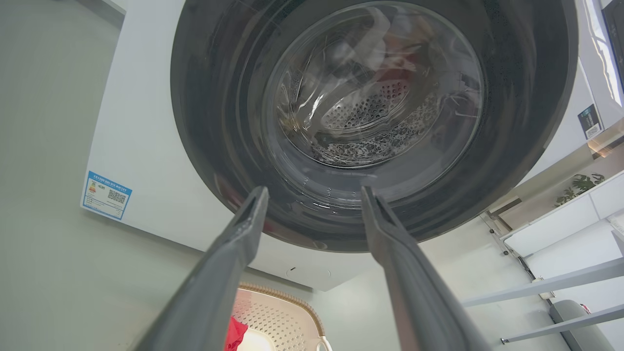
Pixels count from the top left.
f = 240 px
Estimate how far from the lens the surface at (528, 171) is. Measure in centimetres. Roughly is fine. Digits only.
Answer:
34
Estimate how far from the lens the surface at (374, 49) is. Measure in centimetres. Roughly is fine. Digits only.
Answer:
28
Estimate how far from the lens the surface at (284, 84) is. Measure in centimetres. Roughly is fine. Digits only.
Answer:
31
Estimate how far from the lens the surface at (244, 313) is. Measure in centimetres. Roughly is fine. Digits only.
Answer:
50
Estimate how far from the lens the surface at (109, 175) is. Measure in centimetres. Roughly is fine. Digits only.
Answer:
38
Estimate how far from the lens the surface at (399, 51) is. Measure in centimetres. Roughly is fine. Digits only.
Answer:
28
